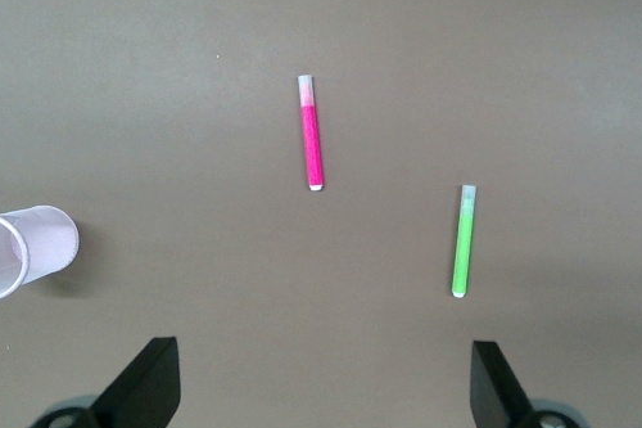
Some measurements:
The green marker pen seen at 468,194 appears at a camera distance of 578 millimeters.
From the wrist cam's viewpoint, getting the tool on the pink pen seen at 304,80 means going up.
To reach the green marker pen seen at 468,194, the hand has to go right.
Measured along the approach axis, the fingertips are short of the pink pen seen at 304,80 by 424 millimeters.
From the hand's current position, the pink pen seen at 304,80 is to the left.
